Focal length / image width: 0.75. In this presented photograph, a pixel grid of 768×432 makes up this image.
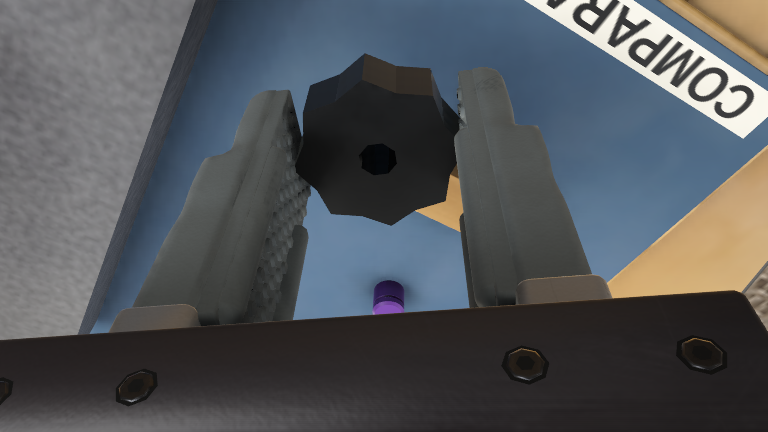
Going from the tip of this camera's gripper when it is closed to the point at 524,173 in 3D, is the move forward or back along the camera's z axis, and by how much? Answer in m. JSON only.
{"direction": "back", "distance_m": 0.048}

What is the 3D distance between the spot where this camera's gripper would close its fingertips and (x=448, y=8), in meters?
0.069

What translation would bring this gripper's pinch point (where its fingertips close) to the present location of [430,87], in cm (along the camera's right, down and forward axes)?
(1.2, -0.6, -2.0)

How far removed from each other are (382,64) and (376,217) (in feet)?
0.127

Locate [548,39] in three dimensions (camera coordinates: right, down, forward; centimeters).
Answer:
(5.7, -6.2, 20.2)

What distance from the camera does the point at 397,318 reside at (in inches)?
2.69

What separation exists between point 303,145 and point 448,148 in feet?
0.113

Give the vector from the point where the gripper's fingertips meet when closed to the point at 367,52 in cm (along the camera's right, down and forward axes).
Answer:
(-0.5, -3.5, 5.5)

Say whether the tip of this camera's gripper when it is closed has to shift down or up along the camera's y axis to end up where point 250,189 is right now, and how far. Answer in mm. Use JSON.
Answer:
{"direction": "down", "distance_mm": 18}

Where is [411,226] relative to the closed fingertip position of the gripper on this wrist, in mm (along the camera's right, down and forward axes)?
(13, 28, 105)

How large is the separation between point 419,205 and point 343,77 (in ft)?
0.121

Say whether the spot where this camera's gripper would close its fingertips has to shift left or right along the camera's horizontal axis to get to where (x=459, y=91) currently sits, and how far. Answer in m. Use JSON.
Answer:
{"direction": "right", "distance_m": 0.018}

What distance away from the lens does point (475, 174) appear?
0.350 ft

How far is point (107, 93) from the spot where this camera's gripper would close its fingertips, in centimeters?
8.4

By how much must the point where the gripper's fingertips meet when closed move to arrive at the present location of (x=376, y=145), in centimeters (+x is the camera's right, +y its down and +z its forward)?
(-0.1, 0.5, 0.1)

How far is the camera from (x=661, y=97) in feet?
0.703

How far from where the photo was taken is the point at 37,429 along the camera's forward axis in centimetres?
6.3

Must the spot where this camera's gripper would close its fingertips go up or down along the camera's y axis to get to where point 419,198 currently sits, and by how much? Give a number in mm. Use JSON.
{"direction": "down", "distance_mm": 19}

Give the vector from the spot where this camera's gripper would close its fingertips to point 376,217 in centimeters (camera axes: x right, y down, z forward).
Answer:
(-0.1, 2.3, -0.1)

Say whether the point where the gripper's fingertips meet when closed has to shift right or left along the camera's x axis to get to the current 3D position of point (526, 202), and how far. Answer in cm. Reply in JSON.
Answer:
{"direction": "right", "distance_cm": 2.5}
